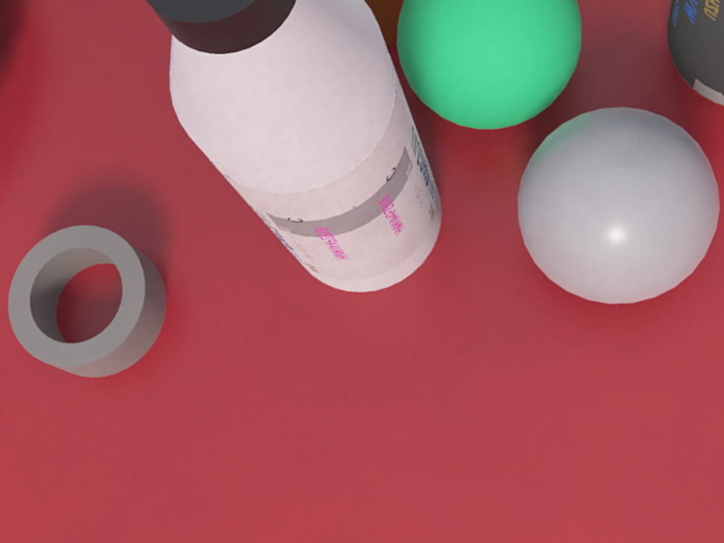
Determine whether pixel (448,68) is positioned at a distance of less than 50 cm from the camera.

yes

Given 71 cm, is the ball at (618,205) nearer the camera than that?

yes

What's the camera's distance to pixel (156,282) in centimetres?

around 36.1 cm

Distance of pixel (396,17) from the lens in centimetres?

around 37.0 cm

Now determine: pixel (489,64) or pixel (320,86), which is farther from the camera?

pixel (489,64)

